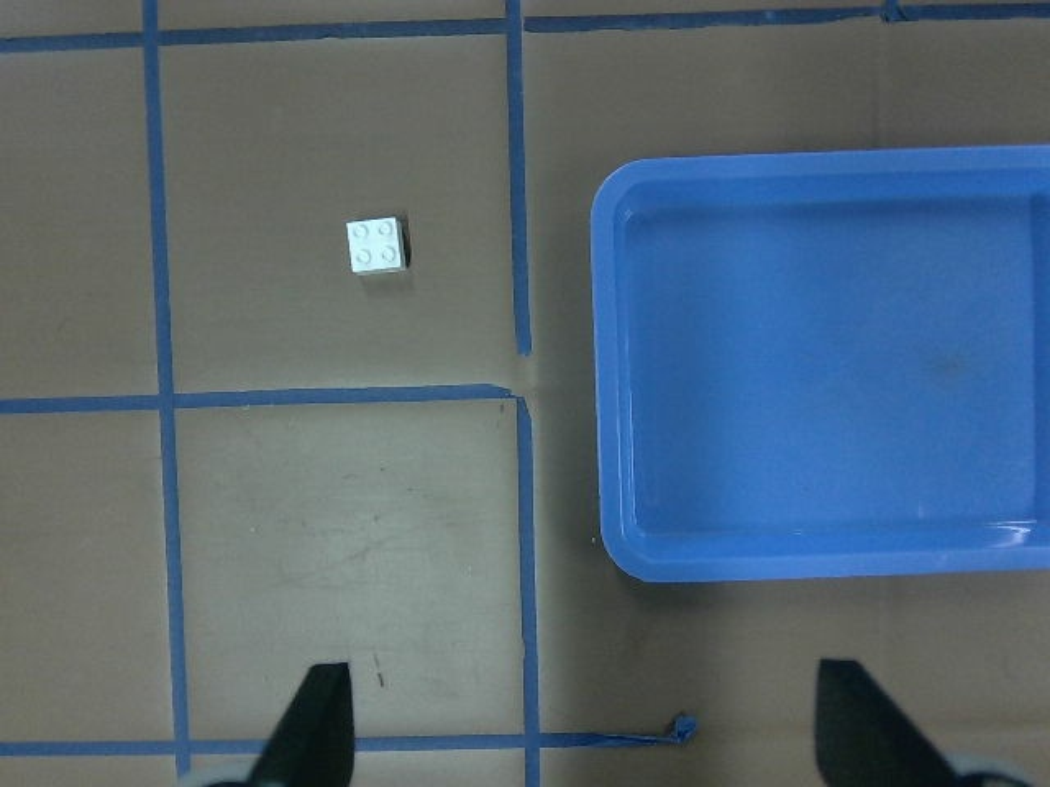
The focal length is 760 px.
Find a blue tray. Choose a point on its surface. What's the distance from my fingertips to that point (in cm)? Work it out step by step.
Where the fingertips would meet: at (588, 669), depth ≈ 16.0 cm
Blue tray: at (822, 323), depth ≈ 50.2 cm
Forward = object depth - fingertip depth = 50.2 - 16.0 = 34.2 cm
Right of the fingertips ≈ 18.1 cm
Down from the fingertips ≈ -10.6 cm
Straight-line distance = √(forward² + right² + down²) = √(34.2² + 18.1² + (-10.6)²) = 40.1 cm
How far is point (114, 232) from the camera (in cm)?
50.7
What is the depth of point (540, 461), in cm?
51.0
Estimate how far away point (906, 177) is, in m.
0.476
